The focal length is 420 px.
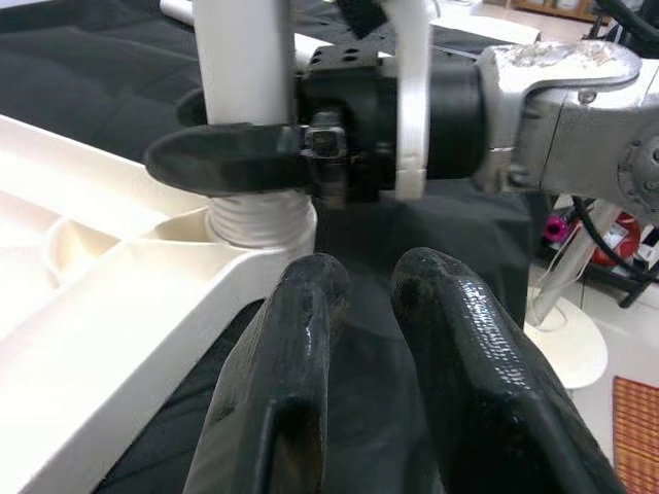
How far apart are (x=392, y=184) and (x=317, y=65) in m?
0.056

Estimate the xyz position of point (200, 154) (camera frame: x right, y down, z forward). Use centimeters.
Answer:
(-4.9, -3.3, 15.2)

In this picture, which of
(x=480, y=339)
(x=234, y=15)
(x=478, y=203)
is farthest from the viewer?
(x=478, y=203)

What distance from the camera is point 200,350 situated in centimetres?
17.0

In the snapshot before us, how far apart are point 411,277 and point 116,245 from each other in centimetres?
15.9

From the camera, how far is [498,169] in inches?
6.53

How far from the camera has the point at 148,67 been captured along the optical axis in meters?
0.376

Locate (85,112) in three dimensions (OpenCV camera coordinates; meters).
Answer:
(-0.186, -0.099, 0.312)

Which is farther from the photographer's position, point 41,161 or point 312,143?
point 41,161

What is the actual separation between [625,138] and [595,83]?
22 mm

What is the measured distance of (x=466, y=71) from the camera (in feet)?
0.525

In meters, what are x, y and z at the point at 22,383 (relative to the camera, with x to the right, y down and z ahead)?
(-0.117, 0.053, 0.156)

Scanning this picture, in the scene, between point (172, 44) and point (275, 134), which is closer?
point (275, 134)

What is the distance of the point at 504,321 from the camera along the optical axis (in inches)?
2.58

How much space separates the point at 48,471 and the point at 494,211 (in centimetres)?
25.5

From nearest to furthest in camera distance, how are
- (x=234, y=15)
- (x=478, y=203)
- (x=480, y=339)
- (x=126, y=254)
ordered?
1. (x=480, y=339)
2. (x=234, y=15)
3. (x=126, y=254)
4. (x=478, y=203)

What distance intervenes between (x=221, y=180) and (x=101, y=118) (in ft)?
0.684

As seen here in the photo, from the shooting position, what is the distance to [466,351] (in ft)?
0.199

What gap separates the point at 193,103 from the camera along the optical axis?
0.191 metres

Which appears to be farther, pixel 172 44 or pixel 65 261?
pixel 172 44

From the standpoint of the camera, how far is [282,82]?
0.156 meters

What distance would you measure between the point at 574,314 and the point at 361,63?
3.367 ft

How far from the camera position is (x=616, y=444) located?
33.73 inches
